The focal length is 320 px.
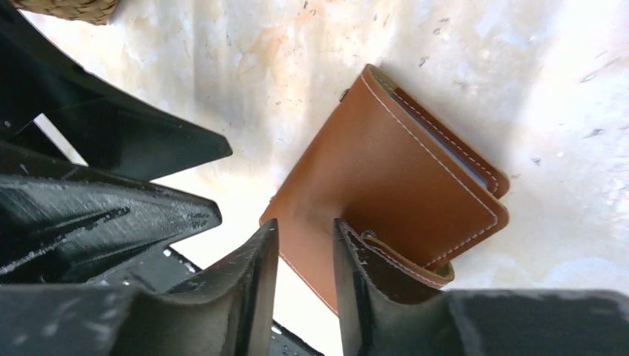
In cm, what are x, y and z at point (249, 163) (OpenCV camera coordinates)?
(-4.0, -1.0, 19.6)

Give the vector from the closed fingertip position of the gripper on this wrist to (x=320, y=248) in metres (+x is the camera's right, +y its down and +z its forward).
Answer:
(0.007, 0.014, 0.012)

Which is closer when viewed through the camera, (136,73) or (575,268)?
(575,268)

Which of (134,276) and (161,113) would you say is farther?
(134,276)

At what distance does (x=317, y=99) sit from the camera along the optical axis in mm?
156

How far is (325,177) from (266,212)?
1.90 inches

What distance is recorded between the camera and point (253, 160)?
0.193 metres

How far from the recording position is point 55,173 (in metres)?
0.109

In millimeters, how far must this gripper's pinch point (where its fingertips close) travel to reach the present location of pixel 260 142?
62

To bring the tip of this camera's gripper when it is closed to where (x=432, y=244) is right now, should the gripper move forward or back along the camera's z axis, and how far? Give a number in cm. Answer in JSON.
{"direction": "back", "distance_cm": 2.4}

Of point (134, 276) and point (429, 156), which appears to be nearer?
point (429, 156)

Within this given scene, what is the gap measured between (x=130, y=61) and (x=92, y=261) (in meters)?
0.166

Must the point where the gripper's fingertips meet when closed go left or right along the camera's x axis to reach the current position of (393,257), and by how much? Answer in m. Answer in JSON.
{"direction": "right", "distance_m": 0.035}

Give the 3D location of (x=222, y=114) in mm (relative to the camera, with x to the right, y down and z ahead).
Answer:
(-56, -40, 197)

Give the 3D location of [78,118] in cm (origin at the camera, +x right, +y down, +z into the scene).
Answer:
(-11.7, -3.1, 15.7)

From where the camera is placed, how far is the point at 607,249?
0.108 metres

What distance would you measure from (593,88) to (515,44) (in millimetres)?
27

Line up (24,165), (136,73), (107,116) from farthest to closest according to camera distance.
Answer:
(136,73) > (107,116) > (24,165)

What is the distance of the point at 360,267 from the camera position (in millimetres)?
89

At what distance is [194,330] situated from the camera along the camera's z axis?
46 millimetres

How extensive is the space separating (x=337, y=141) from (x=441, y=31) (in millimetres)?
57

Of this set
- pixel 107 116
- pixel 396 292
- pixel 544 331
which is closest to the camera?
pixel 544 331

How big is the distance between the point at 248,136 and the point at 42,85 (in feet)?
0.323

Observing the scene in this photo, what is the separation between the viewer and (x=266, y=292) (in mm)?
96

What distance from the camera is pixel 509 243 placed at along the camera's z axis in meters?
0.125

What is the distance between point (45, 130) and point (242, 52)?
0.114 meters

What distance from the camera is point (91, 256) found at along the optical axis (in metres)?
0.135
